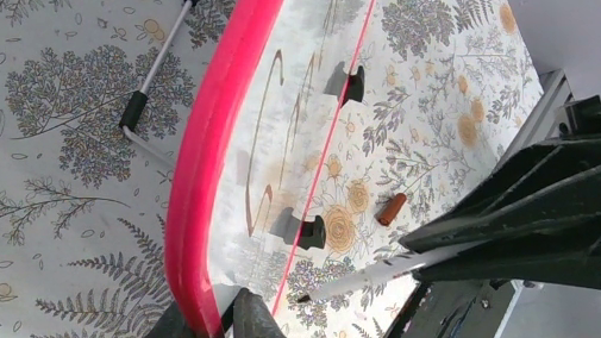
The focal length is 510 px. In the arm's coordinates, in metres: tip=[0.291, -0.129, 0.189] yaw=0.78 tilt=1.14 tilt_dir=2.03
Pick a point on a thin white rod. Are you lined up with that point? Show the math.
Thin white rod: pixel (161, 55)
Where the gripper would land if lowered straight down: (47, 316)
Offset right in the image ~ 0.065 m
Offset up in the image ~ 0.179 m
Image right, in the arm's axes = (cos(yaw), sin(yaw)) = (cos(0.78), sin(0.78)) = (0.711, 0.703)
Image up, in the arm's axes = (-sin(yaw), cos(yaw)) = (-0.703, 0.711)
Move = offset right * image right + offset up * image up = 0.065 * (0.711, 0.703) + 0.179 * (-0.703, 0.711) = (-0.080, 0.173) m
Goal = tip + move = (0.291, -0.129) + (-0.080, 0.173) = (0.211, 0.044) m
Length of the move = sqrt((-0.080)**2 + 0.173**2) = 0.191 m
Lined up (within 0.02 m)? 0.191 >= 0.02, so no
